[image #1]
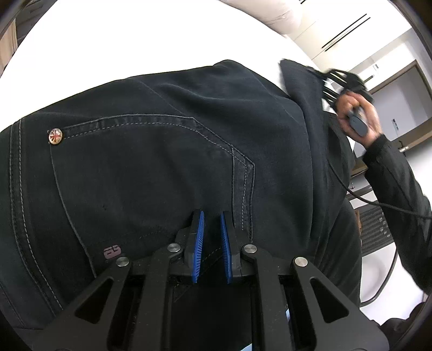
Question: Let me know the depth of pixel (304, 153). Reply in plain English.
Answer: The depth is 0.139 m.

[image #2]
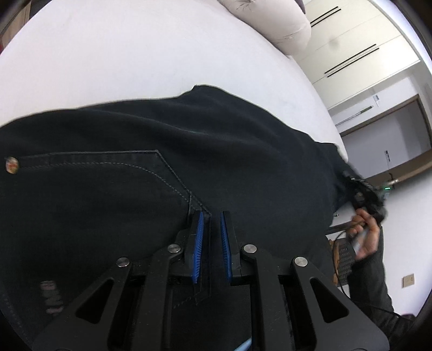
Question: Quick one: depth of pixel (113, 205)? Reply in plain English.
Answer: Its depth is about 0.084 m.

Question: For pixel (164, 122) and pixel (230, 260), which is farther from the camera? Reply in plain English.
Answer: Pixel (164, 122), it's more distant.

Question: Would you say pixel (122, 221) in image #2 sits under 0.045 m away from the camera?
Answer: no

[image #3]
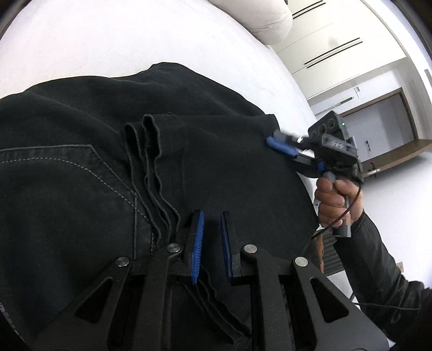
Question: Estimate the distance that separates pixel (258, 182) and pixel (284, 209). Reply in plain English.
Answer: I'd say 0.050 m.

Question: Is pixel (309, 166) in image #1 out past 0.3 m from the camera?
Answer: no

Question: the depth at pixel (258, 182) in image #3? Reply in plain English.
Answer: 0.181 m or so.

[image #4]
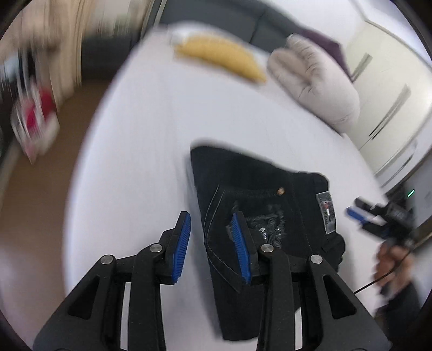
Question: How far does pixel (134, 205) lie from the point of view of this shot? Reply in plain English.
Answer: Roughly 0.174 m from the viewpoint.

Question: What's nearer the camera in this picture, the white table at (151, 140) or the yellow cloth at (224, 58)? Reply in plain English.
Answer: The white table is nearer the lens.

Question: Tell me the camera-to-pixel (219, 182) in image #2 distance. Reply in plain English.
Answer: That's 0.131 m.

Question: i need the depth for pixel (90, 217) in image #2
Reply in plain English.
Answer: About 0.075 m from the camera.

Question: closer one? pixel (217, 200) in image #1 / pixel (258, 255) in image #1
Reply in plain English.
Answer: That's pixel (258, 255) in image #1.

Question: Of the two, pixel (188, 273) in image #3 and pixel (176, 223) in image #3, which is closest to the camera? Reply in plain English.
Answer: Looks like pixel (188, 273) in image #3.

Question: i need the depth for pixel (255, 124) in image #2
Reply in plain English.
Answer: I'd estimate 0.172 m.

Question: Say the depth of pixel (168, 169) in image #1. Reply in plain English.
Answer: Looks like 0.106 m.

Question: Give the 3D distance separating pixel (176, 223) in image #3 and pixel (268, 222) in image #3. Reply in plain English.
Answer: Roughly 0.105 m.

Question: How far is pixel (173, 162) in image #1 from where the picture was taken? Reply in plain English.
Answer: 0.108 m from the camera.

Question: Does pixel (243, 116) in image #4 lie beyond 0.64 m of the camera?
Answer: no

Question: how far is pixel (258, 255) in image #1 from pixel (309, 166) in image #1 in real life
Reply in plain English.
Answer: About 0.110 m.

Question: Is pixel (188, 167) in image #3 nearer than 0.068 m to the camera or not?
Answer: no

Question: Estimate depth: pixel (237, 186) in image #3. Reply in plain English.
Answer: About 0.162 m from the camera.

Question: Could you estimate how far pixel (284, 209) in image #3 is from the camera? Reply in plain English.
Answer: Around 0.189 m.

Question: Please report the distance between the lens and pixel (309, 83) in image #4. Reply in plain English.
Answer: It's about 0.757 m away.

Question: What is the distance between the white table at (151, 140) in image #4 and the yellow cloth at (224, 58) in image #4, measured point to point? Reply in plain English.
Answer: roughly 0.584 m

